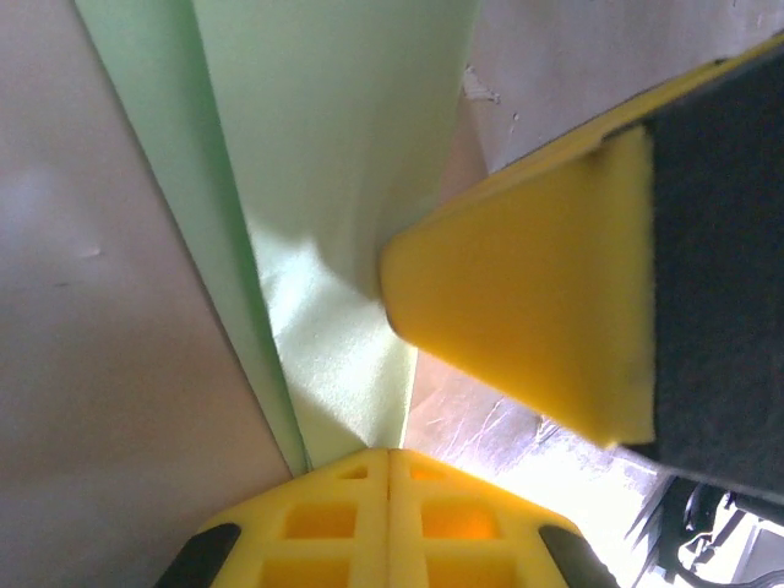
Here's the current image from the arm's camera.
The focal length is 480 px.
Are the gripper fingertips closer than 0.05 m to the green paper @ (148, 43)? (Y/N)
Answer: N
